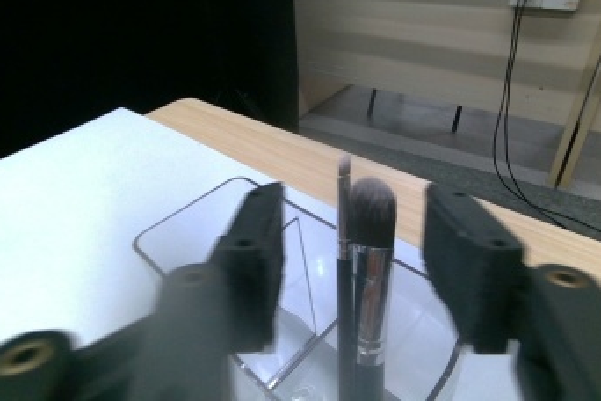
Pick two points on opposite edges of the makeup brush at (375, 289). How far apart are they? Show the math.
Real span ≈ 1.3 cm
Opposite edges: (354, 289), (389, 289)
Span in the image = 389 − 354 = 35 px
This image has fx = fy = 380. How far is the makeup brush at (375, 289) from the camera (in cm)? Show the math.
Distance from the camera = focal length × real span ÷ span in the image = 380 × 1.3 ÷ 35 = 14.1 cm
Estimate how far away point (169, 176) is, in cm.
38.3
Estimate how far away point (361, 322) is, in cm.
14.2
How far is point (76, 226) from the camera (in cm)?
33.4
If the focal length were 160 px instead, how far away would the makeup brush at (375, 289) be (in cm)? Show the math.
Distance from the camera = focal length × real span ÷ span in the image = 160 × 1.3 ÷ 35 = 5.9 cm
